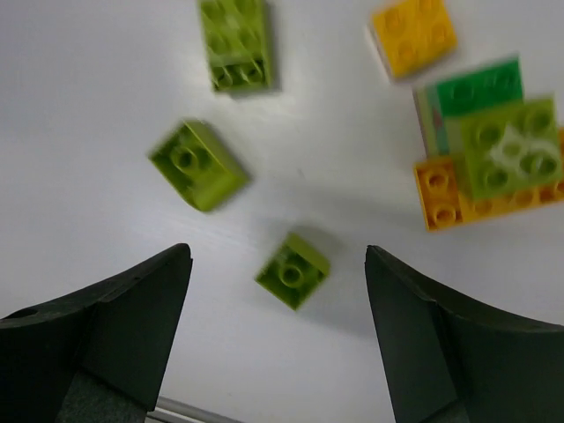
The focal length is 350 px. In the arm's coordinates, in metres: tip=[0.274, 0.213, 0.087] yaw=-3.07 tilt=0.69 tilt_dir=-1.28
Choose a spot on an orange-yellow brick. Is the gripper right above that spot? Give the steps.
Orange-yellow brick: at (414, 30)
Where the gripper would land: (299, 219)
Gap right in the picture ~ 0.057 m
Gap up in the picture ~ 0.099 m
Picture right, in the arm's axes = (cos(yaw), sin(yaw)) = (cos(-3.07), sin(-3.07)) = (-0.997, -0.072)
Picture up, in the arm's axes = (-sin(yaw), cos(yaw)) = (0.072, -0.997)
Move = gap right * picture right + gap up * picture up = 0.057 * (-0.997, -0.072) + 0.099 * (0.072, -0.997) = (-0.050, -0.103) m
New position = tip + move = (0.274, 0.213) + (-0.050, -0.103) = (0.224, 0.110) m
Length of the move = sqrt((-0.050)**2 + (-0.103)**2) = 0.114 m
Lined up (within 0.02 m)? 0.114 >= 0.02, so no
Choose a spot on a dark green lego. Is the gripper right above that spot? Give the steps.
Dark green lego: at (296, 269)
Where the gripper would land: (299, 219)
Gap right in the picture ~ 0.001 m
Gap up in the picture ~ -0.024 m
Picture right, in the arm's axes = (cos(yaw), sin(yaw)) = (cos(-3.07), sin(-3.07)) = (-0.997, -0.072)
Picture up, in the arm's axes = (-sin(yaw), cos(yaw)) = (0.072, -0.997)
Move = gap right * picture right + gap up * picture up = 0.001 * (-0.997, -0.072) + (-0.024) * (0.072, -0.997) = (-0.003, 0.024) m
New position = tip + move = (0.274, 0.213) + (-0.003, 0.024) = (0.271, 0.237) m
Length of the move = sqrt((-0.003)**2 + 0.024**2) = 0.024 m
Lined up (within 0.02 m)? 0.024 >= 0.02, so no
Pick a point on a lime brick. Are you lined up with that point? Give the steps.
Lime brick: at (198, 166)
Where the gripper would land: (299, 219)
Gap right in the picture ~ -0.054 m
Gap up in the picture ~ 0.034 m
Picture right, in the arm's axes = (cos(yaw), sin(yaw)) = (cos(-3.07), sin(-3.07)) = (-0.997, -0.072)
Picture up, in the arm's axes = (-sin(yaw), cos(yaw)) = (0.072, -0.997)
Move = gap right * picture right + gap up * picture up = -0.054 * (-0.997, -0.072) + 0.034 * (0.072, -0.997) = (0.056, -0.030) m
New position = tip + move = (0.274, 0.213) + (0.056, -0.030) = (0.330, 0.183) m
Length of the move = sqrt(0.056**2 + (-0.030)**2) = 0.064 m
Lined up (within 0.02 m)? 0.064 >= 0.02, so no
